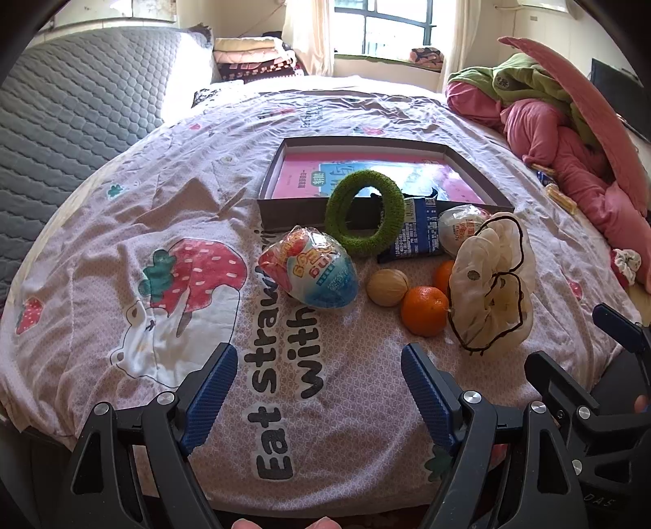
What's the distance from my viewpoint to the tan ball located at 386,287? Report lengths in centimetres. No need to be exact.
About 19 cm.

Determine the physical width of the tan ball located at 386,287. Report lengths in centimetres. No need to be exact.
Around 3 cm, I'd say.

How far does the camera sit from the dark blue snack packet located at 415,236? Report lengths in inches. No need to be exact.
About 8 in.

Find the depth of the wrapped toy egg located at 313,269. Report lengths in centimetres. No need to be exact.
Roughly 17 cm from the viewpoint.

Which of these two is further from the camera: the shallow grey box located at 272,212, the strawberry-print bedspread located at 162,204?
I'd go with the strawberry-print bedspread.

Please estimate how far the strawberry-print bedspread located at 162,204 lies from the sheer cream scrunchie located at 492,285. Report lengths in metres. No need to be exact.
Best guess: 0.39 m.

